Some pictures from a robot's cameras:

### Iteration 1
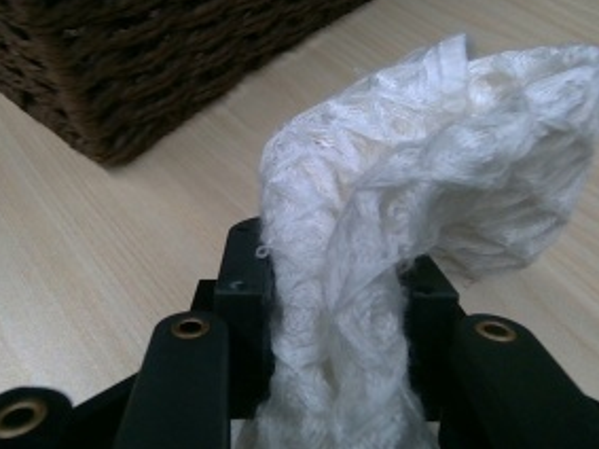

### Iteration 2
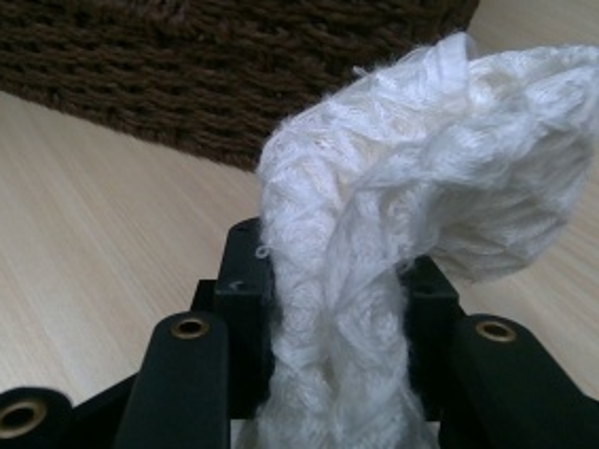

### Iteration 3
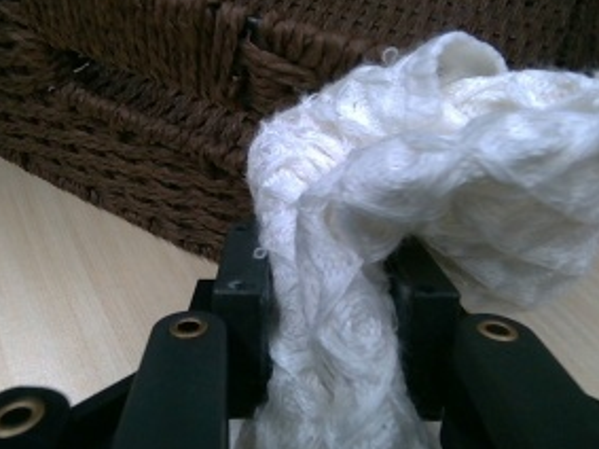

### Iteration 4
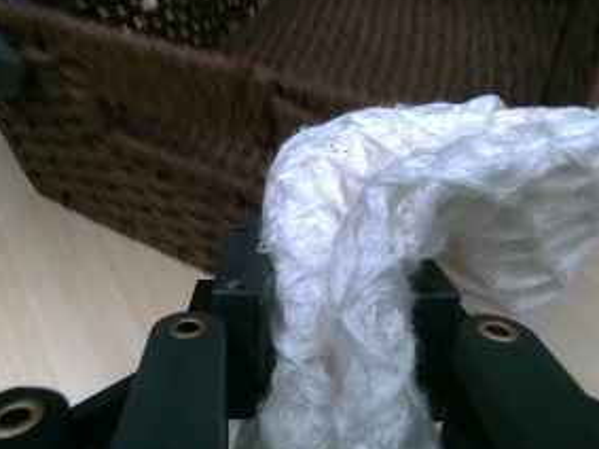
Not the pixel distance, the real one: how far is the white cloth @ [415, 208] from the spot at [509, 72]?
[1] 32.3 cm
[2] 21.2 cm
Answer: 1
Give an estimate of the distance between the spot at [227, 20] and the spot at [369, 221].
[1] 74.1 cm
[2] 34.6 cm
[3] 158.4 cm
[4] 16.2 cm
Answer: 2
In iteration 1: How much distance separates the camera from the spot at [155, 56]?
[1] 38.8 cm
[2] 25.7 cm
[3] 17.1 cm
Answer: 3
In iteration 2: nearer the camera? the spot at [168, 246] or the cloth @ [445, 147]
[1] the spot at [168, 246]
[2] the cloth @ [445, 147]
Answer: 2
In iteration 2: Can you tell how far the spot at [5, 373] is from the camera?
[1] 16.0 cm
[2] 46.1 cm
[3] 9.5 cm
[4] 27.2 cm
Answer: 1
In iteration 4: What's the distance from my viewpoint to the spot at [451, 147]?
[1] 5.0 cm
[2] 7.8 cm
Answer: 2
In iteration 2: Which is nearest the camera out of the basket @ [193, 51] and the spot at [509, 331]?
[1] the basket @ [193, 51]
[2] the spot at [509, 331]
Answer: 2
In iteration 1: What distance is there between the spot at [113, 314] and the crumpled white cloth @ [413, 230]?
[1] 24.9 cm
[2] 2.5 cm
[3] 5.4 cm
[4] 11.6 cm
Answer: 4
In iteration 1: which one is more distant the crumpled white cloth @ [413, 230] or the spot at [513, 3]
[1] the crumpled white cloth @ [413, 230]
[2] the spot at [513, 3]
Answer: 2
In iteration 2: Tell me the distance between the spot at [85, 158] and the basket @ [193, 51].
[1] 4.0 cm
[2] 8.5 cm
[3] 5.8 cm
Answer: 2
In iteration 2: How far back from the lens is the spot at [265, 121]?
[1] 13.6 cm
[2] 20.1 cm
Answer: 2
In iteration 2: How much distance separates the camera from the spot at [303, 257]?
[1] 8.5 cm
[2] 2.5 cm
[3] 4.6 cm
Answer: 1
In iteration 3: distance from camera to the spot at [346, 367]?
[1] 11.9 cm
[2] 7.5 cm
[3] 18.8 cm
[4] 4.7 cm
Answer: 2
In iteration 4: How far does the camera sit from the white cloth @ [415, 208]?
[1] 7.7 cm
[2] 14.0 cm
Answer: 1
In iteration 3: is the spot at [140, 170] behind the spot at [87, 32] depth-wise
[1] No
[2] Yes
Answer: 2
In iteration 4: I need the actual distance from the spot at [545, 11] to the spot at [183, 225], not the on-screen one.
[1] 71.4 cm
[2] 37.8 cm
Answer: 2
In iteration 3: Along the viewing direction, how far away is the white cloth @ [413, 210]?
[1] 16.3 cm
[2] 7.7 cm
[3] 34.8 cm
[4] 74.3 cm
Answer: 2
